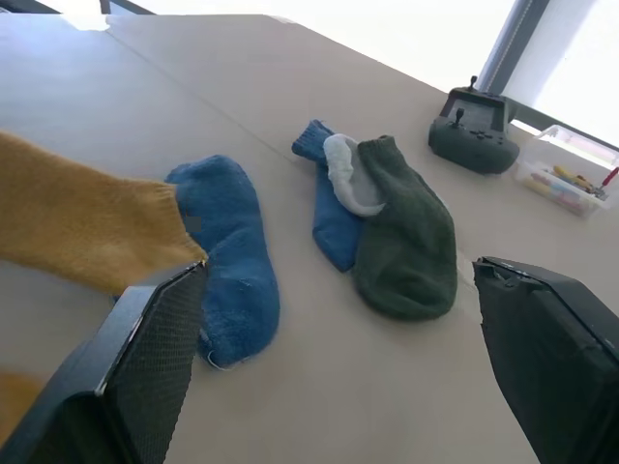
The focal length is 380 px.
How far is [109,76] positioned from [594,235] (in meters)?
0.541

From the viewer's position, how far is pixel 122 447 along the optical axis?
0.061 m

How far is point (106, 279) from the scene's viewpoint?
0.203 metres

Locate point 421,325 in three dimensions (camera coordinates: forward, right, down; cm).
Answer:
(23.9, 7.4, 5.9)

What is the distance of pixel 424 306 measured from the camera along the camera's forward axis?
0.241m

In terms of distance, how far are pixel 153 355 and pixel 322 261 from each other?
201 mm

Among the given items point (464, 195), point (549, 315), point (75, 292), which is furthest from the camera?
point (464, 195)

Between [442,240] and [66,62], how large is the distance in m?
0.447

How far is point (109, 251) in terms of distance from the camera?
8.52 inches

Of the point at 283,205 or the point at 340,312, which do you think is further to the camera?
the point at 283,205

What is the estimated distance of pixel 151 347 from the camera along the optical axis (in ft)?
0.225

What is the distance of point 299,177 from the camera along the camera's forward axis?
34.3 centimetres

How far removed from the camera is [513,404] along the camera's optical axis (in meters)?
0.079

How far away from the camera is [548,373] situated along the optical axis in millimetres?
68

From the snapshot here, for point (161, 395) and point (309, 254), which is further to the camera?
point (309, 254)

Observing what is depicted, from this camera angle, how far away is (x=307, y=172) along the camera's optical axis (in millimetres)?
351

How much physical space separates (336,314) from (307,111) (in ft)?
0.980

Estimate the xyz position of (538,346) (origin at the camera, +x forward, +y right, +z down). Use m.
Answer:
(0.071, 0.044, 0.021)

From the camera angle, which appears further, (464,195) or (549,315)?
(464,195)

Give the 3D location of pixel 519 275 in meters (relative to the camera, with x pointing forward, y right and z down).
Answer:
(0.080, 0.046, 0.009)

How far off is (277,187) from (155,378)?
262mm

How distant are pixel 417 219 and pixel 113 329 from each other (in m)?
0.244

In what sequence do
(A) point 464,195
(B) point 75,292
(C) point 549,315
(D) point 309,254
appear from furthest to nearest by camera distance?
(A) point 464,195, (D) point 309,254, (B) point 75,292, (C) point 549,315
